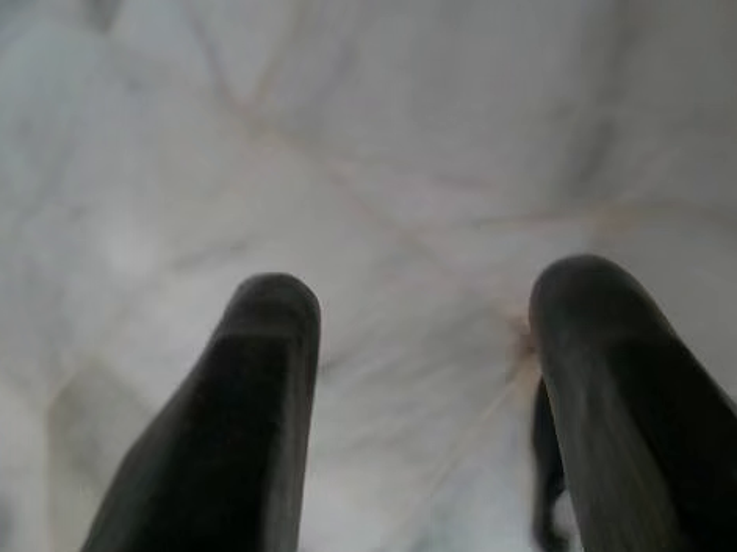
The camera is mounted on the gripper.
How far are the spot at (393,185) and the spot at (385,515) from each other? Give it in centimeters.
Roughly 32.3 cm.
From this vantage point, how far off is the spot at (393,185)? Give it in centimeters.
63.8 cm or so.
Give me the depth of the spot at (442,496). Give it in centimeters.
The camera is 61.1 cm from the spot at (442,496).
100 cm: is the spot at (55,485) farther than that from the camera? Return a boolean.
false
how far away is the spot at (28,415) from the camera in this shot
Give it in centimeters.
69.6 cm.
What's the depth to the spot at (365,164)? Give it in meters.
0.644 m.
